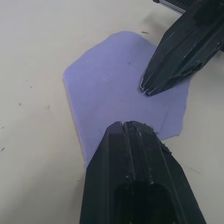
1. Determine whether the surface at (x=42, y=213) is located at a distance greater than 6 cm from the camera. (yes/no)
Yes
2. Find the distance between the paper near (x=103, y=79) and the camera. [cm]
I'd say 12.0 cm.
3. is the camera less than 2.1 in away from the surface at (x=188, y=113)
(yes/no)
No
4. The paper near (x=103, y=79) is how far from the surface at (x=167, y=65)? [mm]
Approximately 40 mm.
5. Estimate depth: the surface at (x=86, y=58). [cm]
It's 13.0 cm away.
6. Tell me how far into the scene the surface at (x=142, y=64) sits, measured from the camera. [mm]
Roughly 131 mm from the viewpoint.
